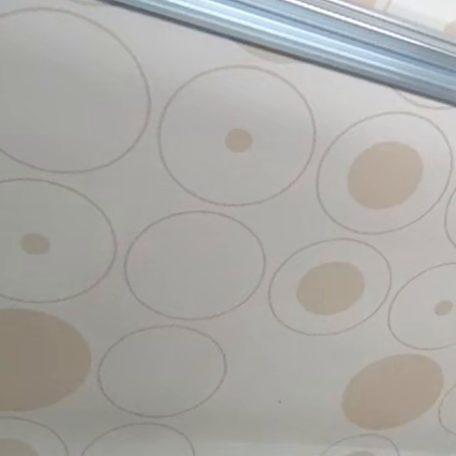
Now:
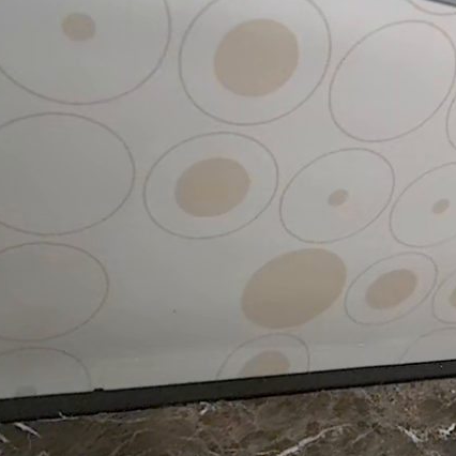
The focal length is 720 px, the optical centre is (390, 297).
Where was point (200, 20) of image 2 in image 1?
[340, 140]
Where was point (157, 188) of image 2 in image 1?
[282, 285]
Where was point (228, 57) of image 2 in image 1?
[360, 173]
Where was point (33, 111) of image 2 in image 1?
[188, 209]
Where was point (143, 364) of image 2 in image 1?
[245, 450]
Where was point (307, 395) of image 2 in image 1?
out of view
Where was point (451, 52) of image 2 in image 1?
out of view
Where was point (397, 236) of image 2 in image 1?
out of view
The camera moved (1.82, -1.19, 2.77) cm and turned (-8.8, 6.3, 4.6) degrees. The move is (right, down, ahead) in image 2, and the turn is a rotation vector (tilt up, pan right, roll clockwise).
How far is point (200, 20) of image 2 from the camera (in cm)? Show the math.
In image 1: (340, 140)
Lens distortion: small, but non-square pixels can throw off triangulation
Depth by eye ≈ 44.9 cm
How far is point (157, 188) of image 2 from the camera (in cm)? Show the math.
In image 1: (282, 285)
Lens distortion: small, but non-square pixels can throw off triangulation
Depth by eye ≈ 53.4 cm
